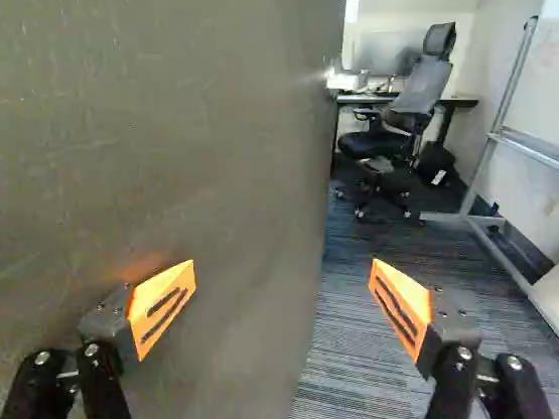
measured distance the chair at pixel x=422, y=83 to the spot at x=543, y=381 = 1.70 m.
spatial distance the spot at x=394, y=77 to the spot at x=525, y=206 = 1.70 m.
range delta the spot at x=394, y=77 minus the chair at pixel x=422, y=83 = 0.84 m.
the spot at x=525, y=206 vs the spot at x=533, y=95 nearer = The spot at x=533, y=95.
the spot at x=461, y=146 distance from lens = 2.33 m.
